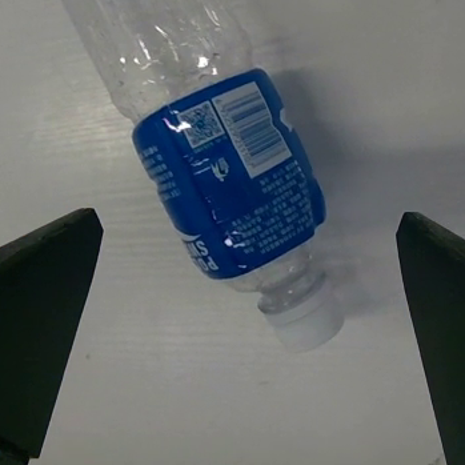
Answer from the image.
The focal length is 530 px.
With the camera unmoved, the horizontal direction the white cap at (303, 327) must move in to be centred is left.
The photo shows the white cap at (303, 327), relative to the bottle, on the right.
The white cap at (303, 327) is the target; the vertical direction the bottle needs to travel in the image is down.
